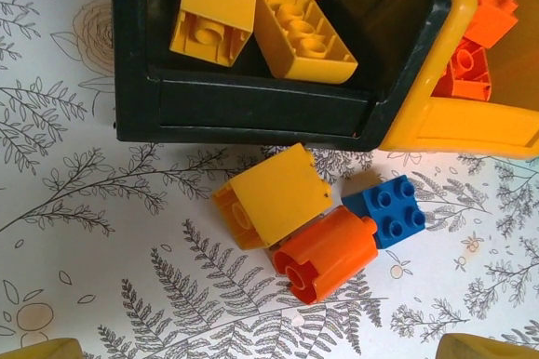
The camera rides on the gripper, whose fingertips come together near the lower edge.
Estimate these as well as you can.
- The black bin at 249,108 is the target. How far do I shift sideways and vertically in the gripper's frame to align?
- Left by 0.3 centimetres, then up by 4.9 centimetres.
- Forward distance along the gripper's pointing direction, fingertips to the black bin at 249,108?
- Approx. 8.1 centimetres.
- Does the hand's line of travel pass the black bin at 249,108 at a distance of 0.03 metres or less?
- no
